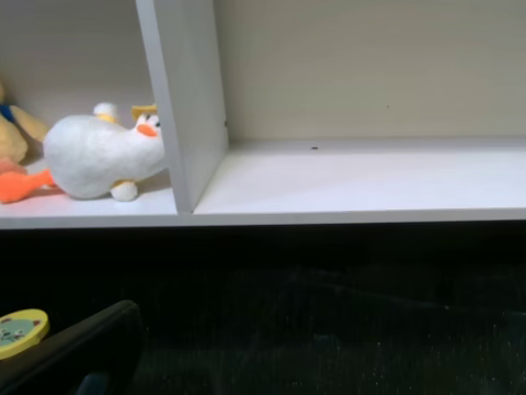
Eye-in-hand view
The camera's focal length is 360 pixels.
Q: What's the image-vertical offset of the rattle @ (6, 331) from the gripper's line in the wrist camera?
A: Moving 163 mm down aligns it.
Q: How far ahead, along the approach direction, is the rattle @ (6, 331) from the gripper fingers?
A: 132 mm from the fingertips.
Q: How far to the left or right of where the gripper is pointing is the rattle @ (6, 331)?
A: Approximately 259 mm to the left.
